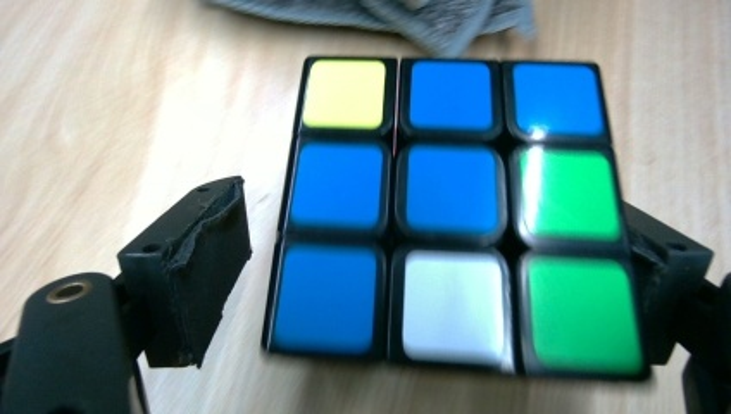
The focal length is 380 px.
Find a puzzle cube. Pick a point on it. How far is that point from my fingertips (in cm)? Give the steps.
Where the fingertips would meet: pixel (399, 213), depth ~ 11.2 cm
Puzzle cube: pixel (452, 207), depth ~ 5.6 cm
Forward = object depth - fingertip depth = 5.6 - 11.2 = -5.6 cm
Right of the fingertips ~ 0.3 cm
Down from the fingertips ~ -0.2 cm
Straight-line distance = sqrt(forward**2 + right**2 + down**2) = sqrt((-5.6)**2 + 0.3**2 + (-0.2)**2) = 5.6 cm
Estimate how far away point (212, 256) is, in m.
0.073
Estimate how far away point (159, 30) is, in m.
0.156
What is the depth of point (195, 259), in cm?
6.7
